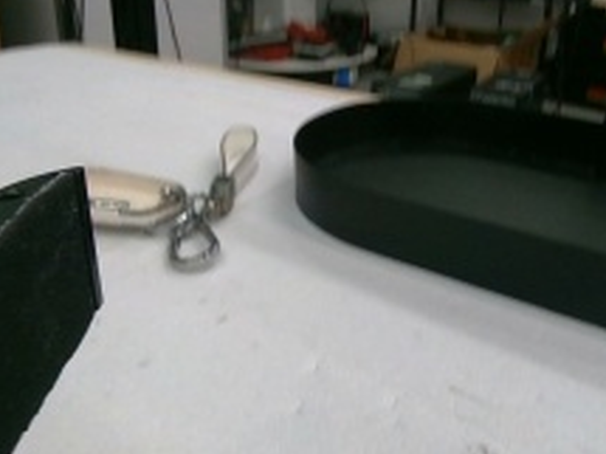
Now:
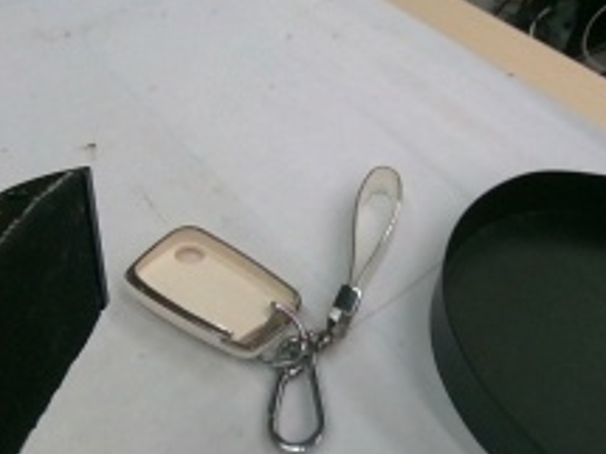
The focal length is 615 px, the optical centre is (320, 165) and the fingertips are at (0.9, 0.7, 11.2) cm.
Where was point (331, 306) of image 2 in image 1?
[212, 183]
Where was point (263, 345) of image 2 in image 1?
[158, 213]
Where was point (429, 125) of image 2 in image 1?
[276, 120]
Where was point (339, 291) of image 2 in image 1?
[217, 176]
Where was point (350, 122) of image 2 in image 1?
[210, 125]
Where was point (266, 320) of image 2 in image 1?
[157, 202]
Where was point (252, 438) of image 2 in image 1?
[156, 269]
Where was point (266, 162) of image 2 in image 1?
[141, 148]
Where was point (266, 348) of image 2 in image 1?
[161, 217]
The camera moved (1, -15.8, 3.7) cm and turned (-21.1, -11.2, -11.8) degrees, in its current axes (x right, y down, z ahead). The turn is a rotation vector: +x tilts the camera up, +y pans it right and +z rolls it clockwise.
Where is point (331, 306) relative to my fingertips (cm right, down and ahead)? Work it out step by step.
In image 1: (212, 183)
Lens distortion: small
With the camera's turn undone = (212, 183) rotated by (21.1, 11.2, 11.8) degrees = (354, -61)
Parallax in y = -61 - 306 = -367 px
Pixels from centre = -61 - 165 = -226 px
Depth = (focal length * move down - pixels from centre * move ahead) / parallax = (615 * (-15.8) - (-226) * 3.7) / (-367) = (-9717 - (-836.2)) / (-367) = -8880.8 / (-367) = 24.2 cm
Right of the camera = (x - centre x) * depth / focal length = (331 - 320) * 24.2 / 615 = 0.4 cm
Down from the camera = (y - centre y) * depth / focal length = (306 - 165) * 24.2 / 615 = 5.5 cm
Offset = (right, down, depth) - fingertips = (0.4, 5.5, 24.2) - (0.9, 0.7, 11.2) = (-0.5, 4.8, 13.0) cm
Between the fingers? no
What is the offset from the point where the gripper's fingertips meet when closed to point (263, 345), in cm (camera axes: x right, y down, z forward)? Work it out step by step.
In image 1: (158, 213)
Lens distortion: small
With the camera's turn undone = (158, 213) rotated by (21.1, 11.2, 11.8) degrees = (295, -39)
Parallax in y = -39 - 345 = -384 px
Pixels from centre = -39 - 165 = -204 px
Depth = (focal length * move down - pixels from centre * move ahead) / parallax = (615 * (-15.8) - (-204) * 3.7) / (-384) = (-9717 - (-754.8)) / (-384) = -8962.2 / (-384) = 23.3 cm
Right of the camera = (x - centre x) * depth / focal length = (263 - 320) * 23.3 / 615 = -2.2 cm
Down from the camera = (y - centre y) * depth / focal length = (345 - 165) * 23.3 / 615 = 6.8 cm
Offset = (right, down, depth) - fingertips = (-2.2, 6.8, 23.3) - (0.9, 0.7, 11.2) = (-3.1, 6.1, 12.1) cm
Between the fingers? no
